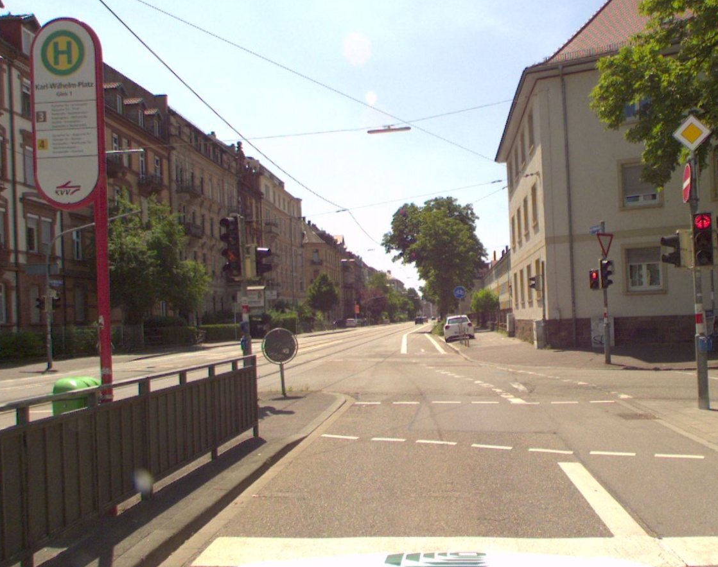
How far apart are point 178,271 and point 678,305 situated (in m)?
28.1

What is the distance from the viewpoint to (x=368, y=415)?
970 centimetres

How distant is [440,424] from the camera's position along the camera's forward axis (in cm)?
865

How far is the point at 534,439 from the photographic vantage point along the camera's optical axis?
7.51 meters

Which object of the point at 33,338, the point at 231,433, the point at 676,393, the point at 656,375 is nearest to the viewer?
the point at 231,433

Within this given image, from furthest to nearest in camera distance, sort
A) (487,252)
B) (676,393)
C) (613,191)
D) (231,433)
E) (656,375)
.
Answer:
(487,252), (613,191), (656,375), (676,393), (231,433)

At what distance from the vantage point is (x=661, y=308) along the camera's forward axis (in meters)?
20.7

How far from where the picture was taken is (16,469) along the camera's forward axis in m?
3.62

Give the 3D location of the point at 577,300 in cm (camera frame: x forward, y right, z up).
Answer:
(2215, 813, -62)

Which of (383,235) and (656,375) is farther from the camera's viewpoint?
(383,235)

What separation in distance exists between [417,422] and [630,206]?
16046mm

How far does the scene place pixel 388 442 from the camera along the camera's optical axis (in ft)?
24.8

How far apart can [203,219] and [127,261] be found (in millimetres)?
24594

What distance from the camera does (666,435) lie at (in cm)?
739

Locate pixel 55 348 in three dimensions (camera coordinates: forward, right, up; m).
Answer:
(31.64, -14.30, -3.20)

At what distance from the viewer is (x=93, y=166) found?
4.90m

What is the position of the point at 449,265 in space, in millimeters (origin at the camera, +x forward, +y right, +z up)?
(51368, 7823, 1416)

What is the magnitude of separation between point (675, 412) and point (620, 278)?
13.4 meters

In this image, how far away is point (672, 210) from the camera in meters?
20.5

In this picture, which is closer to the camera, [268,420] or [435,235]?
[268,420]

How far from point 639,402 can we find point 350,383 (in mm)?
6591

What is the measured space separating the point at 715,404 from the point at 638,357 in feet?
29.7

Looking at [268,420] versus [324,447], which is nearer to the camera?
[324,447]
